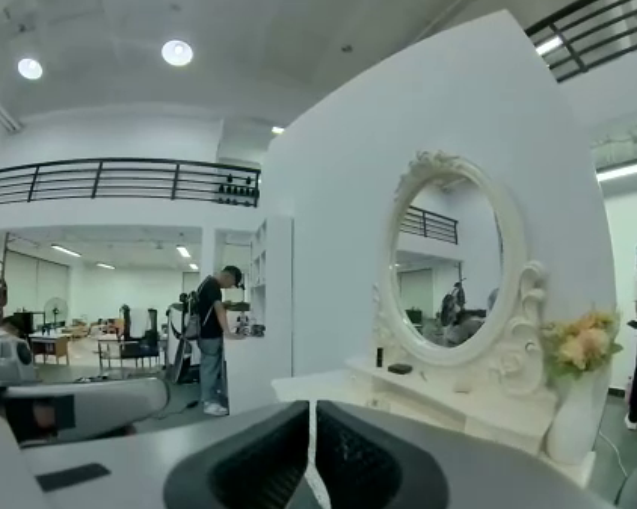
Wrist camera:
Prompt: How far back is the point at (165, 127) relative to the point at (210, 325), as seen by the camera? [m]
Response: 1.9m

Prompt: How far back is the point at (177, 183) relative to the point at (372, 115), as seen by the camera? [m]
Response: 2.7m

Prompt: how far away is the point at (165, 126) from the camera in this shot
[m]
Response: 4.0m

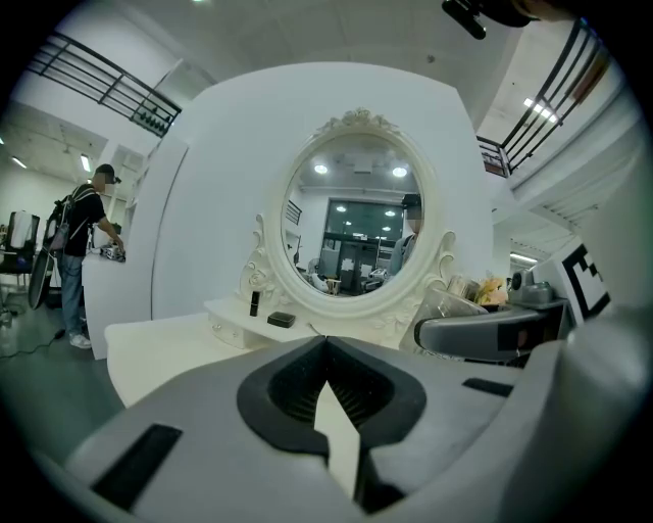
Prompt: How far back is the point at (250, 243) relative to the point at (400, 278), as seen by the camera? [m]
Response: 0.2m

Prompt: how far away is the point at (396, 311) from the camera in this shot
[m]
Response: 0.4m

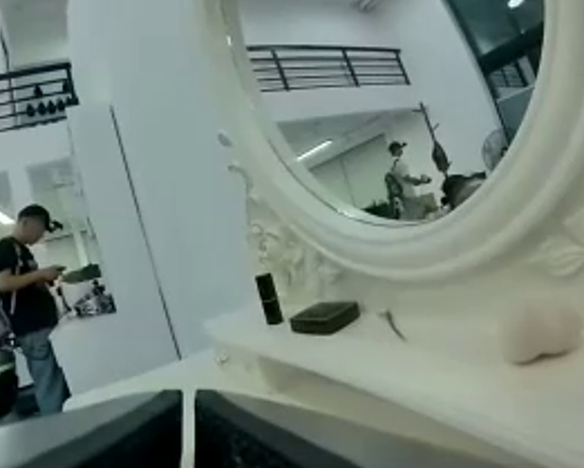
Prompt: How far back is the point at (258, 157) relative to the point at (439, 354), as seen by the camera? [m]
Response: 0.3m

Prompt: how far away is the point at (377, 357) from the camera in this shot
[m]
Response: 0.3m

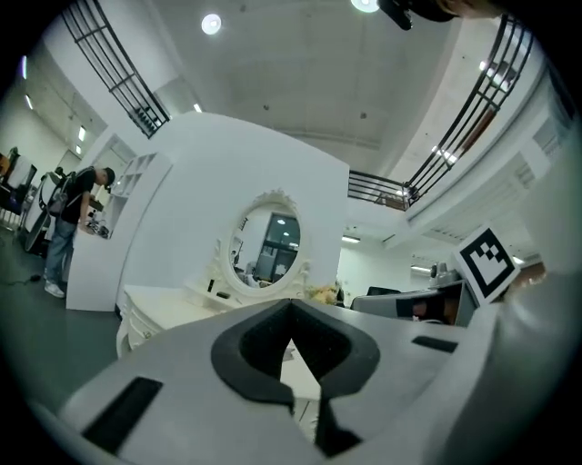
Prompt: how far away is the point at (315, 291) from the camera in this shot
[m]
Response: 0.7m

